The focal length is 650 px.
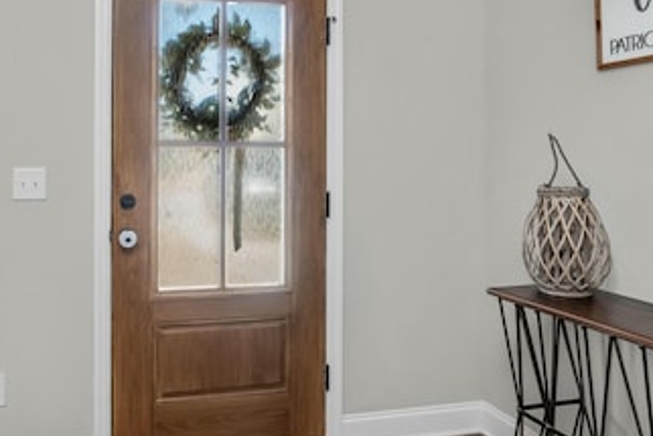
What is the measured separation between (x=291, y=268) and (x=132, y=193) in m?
0.75

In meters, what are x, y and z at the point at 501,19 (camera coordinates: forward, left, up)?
(2.94, -0.76, 0.88)

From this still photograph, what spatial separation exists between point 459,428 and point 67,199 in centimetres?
202

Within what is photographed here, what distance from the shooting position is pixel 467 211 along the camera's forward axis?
3.11m

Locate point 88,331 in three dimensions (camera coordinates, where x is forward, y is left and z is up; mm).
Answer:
(2490, 947, -451)

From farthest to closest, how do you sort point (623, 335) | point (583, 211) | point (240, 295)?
point (240, 295), point (583, 211), point (623, 335)

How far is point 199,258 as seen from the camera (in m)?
2.65

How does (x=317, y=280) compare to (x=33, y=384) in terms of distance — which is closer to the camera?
(x=33, y=384)

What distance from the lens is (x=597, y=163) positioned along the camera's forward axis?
2503 millimetres

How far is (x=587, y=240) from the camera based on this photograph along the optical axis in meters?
2.28

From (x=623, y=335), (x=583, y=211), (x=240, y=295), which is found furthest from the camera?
(x=240, y=295)

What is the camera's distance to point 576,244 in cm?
226

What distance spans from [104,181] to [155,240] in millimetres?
316

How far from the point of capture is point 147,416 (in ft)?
8.53

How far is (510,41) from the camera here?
2904 millimetres

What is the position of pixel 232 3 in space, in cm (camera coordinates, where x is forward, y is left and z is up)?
(260, 39, 90)

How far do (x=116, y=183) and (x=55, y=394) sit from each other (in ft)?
2.81

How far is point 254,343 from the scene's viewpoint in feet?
9.07

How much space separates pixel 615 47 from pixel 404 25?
2.87 feet

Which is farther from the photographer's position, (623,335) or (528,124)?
(528,124)

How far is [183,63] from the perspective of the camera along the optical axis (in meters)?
2.55

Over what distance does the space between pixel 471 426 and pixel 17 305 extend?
2.08 meters

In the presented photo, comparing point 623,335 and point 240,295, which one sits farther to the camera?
point 240,295
